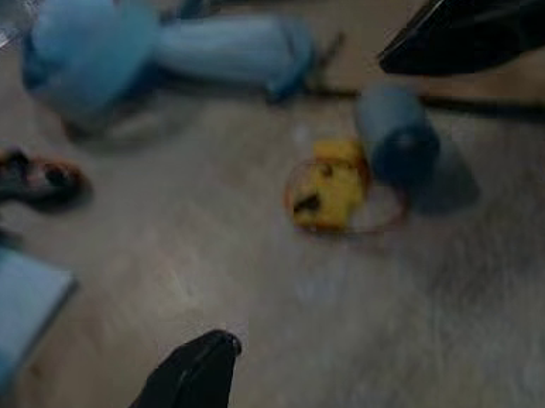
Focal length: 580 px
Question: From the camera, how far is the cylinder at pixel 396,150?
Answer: About 221 millimeters

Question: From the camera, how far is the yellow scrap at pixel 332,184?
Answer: About 241 millimeters

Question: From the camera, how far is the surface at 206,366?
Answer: About 90 millimeters

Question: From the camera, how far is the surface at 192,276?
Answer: About 241 millimeters

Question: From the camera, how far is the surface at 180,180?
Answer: About 280 millimeters

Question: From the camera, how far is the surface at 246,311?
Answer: About 221 millimeters

